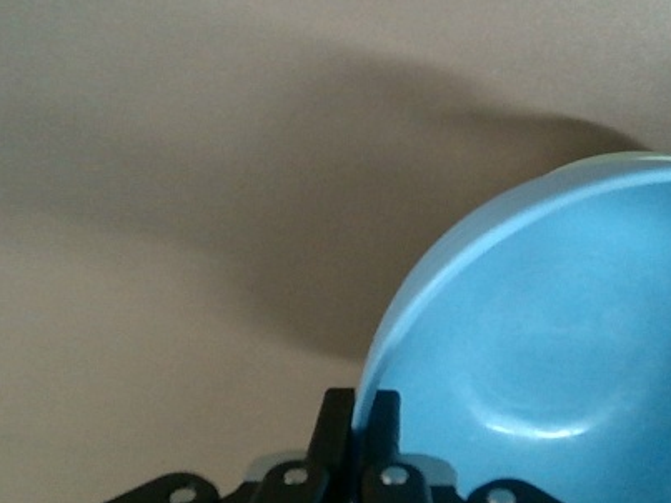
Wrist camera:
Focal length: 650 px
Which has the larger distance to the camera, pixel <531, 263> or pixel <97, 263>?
pixel <97, 263>
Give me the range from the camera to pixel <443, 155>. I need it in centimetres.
25.9
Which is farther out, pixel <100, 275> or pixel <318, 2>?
pixel <100, 275>
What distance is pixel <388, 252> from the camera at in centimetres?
27.9
